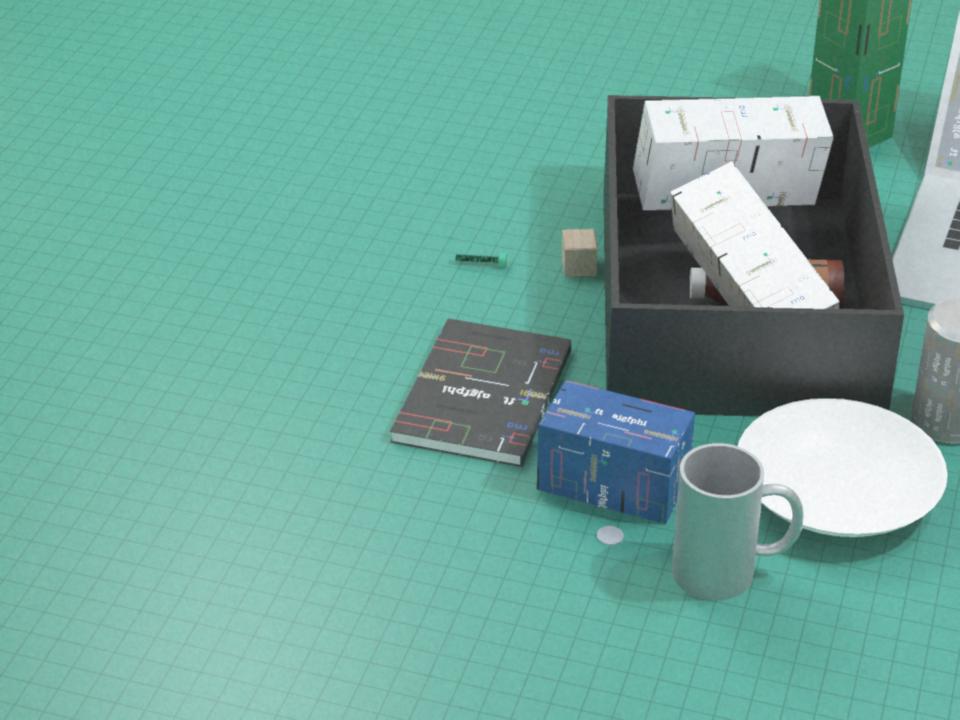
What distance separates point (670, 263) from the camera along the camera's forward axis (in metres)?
2.076

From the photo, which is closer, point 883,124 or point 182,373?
point 182,373

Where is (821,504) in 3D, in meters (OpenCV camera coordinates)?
(0.299, 0.126, 1.778)

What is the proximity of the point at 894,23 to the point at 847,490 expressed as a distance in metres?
0.624

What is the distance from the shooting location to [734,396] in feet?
6.131

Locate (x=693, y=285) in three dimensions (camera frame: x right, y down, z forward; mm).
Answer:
(209, -73, 1989)

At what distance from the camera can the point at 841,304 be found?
198.1 cm

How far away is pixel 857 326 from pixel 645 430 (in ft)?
0.741

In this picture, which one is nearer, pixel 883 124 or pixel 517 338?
pixel 517 338

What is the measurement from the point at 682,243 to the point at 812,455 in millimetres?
355

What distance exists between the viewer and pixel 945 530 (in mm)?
1757

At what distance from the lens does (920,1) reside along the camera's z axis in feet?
8.344

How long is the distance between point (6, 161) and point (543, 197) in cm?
59.4

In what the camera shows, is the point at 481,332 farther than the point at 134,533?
Yes

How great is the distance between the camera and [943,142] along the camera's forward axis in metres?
2.187

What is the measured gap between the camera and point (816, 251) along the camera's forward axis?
2.094 meters

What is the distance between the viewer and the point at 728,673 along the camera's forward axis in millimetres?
1621
